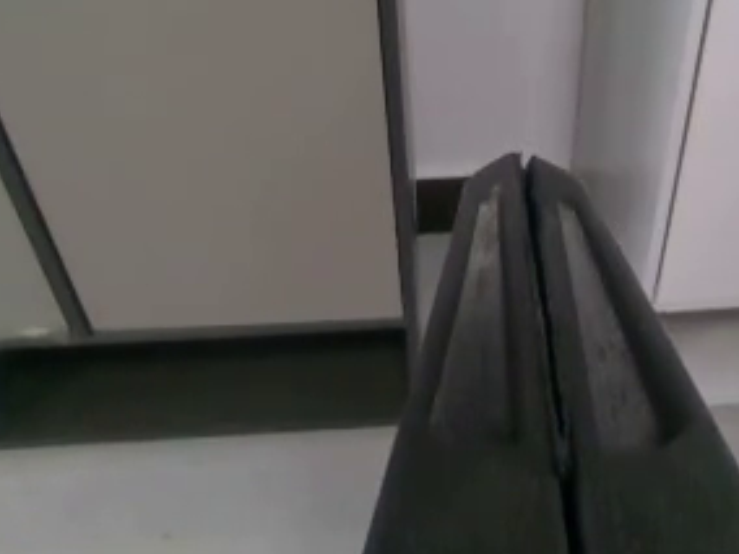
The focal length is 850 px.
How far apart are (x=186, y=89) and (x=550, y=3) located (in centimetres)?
31.3

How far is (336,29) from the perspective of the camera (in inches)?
15.06

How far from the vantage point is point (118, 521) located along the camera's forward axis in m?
0.565

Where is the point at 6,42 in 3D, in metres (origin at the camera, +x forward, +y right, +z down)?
(0.391, -0.161, -0.105)

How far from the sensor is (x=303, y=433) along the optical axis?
59.8 centimetres

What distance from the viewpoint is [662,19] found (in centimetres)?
40.8

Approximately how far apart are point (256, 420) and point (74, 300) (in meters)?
0.151

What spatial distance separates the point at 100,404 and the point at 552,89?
1.318 feet

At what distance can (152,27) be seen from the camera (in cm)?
38.4

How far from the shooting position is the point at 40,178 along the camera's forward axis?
1.454 feet

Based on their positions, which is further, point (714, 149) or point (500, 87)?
point (500, 87)

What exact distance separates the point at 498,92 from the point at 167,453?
35.7 centimetres

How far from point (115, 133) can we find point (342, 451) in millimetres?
268

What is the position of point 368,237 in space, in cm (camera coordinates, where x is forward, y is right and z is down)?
(46.9, 0.1, -2.2)

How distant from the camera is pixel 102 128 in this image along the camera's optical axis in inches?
16.62

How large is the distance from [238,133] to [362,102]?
0.064 metres

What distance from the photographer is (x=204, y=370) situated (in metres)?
0.609

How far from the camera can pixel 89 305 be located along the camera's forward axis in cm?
50.7

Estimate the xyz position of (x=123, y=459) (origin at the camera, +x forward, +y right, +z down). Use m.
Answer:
(0.596, -0.162, 0.121)
